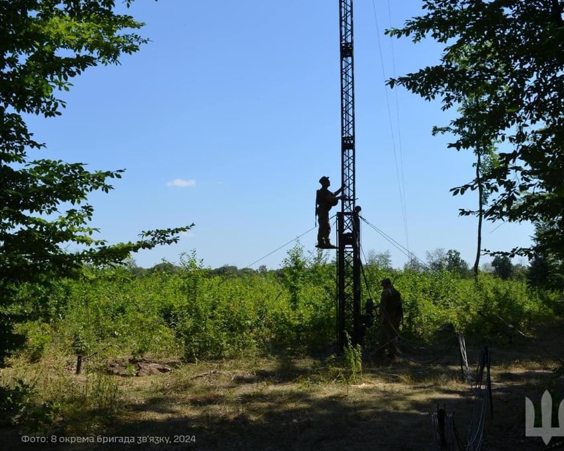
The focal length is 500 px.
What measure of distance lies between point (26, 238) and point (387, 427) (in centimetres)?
637

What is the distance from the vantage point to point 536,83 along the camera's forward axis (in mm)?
7084

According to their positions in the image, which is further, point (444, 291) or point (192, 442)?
point (444, 291)

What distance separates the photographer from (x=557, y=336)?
18941mm

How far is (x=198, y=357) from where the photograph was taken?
1365cm

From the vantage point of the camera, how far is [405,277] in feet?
70.7

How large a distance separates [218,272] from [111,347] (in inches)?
678

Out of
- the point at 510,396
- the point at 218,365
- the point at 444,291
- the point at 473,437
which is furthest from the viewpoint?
the point at 444,291

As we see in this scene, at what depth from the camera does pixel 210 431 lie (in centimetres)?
825

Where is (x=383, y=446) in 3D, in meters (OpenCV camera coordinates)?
(1.53, 3.32, 7.53)

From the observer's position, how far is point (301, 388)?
1109cm

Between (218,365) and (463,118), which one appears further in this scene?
(218,365)

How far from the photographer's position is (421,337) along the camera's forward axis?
17.5 m

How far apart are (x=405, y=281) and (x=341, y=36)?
1014 cm

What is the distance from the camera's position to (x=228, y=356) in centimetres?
1375

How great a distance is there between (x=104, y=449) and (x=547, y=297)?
2206cm

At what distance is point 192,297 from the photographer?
16.3 meters

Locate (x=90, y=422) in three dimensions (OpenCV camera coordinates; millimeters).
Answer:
(-3091, 3196, 8194)

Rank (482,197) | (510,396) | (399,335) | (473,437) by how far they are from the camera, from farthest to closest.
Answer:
(399,335) → (510,396) → (482,197) → (473,437)

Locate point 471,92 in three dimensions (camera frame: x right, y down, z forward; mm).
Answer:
(2933, -2070, 7738)

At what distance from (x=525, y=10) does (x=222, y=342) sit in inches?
417

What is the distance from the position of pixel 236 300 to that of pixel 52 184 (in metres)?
9.72

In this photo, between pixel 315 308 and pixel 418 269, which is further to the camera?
pixel 418 269
